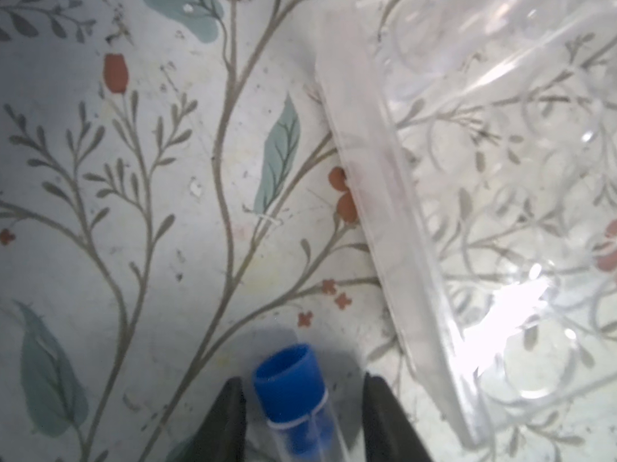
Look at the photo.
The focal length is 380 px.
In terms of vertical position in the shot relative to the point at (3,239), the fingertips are further down.
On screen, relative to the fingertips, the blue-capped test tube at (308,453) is lower.
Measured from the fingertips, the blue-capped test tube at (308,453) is 1.2 cm away.
